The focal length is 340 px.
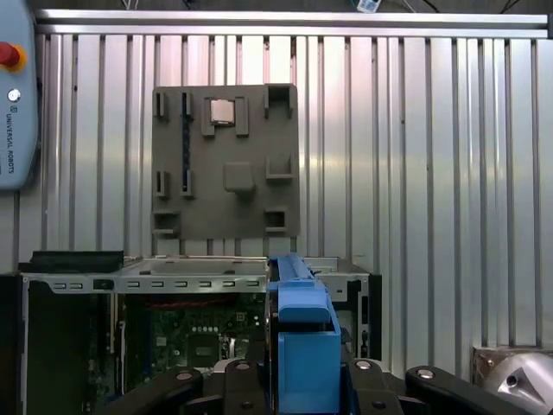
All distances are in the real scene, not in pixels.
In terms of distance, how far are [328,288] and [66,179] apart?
0.410 meters

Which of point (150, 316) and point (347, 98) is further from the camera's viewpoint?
point (347, 98)

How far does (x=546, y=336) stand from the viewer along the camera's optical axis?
1.636 feet

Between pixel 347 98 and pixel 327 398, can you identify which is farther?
pixel 347 98

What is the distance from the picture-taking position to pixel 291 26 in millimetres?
509

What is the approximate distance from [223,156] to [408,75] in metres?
0.299

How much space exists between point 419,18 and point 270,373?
561 millimetres

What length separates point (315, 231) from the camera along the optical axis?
19.58 inches

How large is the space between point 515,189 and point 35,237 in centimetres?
70.6

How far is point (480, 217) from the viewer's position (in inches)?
19.76

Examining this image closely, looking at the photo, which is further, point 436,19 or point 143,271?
point 436,19

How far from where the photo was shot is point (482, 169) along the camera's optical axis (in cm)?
50.4

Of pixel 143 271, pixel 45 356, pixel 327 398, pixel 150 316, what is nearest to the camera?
pixel 327 398

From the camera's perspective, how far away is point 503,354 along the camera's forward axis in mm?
483

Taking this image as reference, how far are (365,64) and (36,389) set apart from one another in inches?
22.39

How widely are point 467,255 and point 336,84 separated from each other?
12.49 inches

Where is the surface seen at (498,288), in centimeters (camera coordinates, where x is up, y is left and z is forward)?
(-11.3, -32.9, 49.9)

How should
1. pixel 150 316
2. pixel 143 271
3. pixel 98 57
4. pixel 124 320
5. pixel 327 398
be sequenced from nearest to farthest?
pixel 327 398, pixel 143 271, pixel 124 320, pixel 150 316, pixel 98 57

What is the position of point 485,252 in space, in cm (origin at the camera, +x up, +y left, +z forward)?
(-6.0, -31.0, 50.0)

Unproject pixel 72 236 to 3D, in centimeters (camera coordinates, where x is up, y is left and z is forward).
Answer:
(-3.6, 29.2, 49.1)

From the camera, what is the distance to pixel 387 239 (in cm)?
49.9

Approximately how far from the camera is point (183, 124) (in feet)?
1.535

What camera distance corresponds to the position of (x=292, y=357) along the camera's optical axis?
0.115 m
